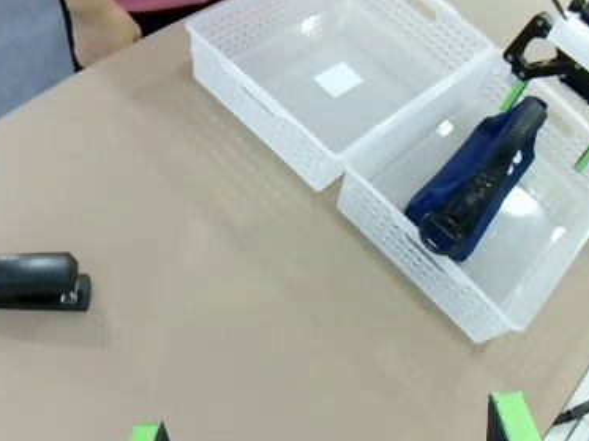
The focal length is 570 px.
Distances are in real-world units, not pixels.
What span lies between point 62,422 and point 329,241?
0.290 meters

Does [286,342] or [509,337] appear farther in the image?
[509,337]

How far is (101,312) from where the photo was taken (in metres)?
0.462

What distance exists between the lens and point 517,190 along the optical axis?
62.2 centimetres

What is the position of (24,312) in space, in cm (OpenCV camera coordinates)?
(-23.0, 7.5, 44.7)

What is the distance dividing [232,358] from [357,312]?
12.1cm

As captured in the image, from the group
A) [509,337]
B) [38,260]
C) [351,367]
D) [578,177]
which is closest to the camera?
[38,260]

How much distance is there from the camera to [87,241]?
1.610 feet

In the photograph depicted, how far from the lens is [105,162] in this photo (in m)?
0.535

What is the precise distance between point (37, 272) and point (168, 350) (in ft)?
0.410

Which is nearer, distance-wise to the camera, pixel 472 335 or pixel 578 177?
pixel 472 335

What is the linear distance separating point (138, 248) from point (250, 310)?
0.114m

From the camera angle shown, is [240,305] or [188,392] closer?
[188,392]

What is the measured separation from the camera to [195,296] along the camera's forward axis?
1.595ft

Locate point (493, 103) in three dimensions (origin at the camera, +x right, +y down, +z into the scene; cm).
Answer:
(24.4, -14.6, 67.0)

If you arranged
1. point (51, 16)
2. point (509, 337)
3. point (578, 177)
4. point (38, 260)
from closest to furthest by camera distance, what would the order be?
point (38, 260), point (509, 337), point (578, 177), point (51, 16)

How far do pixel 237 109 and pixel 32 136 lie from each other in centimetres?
21.1

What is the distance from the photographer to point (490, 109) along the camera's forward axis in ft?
2.230

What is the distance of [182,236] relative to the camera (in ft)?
1.682

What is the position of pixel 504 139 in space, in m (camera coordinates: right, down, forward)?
(0.200, -0.079, 0.522)

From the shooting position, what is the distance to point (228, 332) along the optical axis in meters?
0.476

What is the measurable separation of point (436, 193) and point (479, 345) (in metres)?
0.149

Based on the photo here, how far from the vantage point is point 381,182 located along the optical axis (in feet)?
1.926
